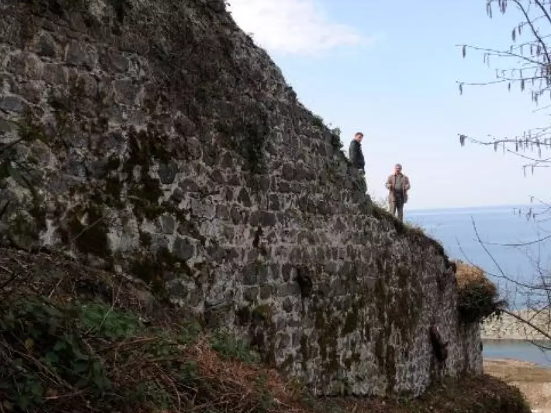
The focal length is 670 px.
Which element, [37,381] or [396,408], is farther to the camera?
[396,408]

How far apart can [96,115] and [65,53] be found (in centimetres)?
55

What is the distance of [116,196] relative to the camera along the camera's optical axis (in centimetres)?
570

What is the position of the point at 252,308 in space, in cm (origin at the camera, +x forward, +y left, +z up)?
(719, 25, -110)

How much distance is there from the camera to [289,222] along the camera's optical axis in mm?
7953

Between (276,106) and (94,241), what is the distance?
3.12 m

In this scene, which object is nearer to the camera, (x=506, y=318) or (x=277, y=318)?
(x=277, y=318)

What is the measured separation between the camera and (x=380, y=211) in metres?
10.3

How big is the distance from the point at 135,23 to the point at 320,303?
4221 mm

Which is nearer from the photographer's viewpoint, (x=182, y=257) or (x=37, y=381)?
(x=37, y=381)

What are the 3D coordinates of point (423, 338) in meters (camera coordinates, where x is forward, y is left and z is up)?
(12.45, -2.76, -2.46)

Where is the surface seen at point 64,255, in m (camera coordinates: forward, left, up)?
(5.11, 1.62, -0.38)

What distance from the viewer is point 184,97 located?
21.2 feet

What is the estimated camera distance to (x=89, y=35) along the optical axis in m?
5.57

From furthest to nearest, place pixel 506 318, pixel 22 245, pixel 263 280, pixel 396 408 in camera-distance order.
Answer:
pixel 506 318, pixel 396 408, pixel 263 280, pixel 22 245

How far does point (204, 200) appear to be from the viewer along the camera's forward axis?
6.59m

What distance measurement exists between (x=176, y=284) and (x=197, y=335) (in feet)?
2.66

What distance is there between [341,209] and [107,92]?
4.29 meters

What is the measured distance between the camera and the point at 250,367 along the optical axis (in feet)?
17.1

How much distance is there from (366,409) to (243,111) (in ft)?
13.9

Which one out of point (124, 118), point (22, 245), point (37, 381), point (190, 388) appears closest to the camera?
point (37, 381)

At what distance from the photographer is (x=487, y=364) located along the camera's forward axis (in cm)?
3702

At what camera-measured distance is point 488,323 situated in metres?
16.5
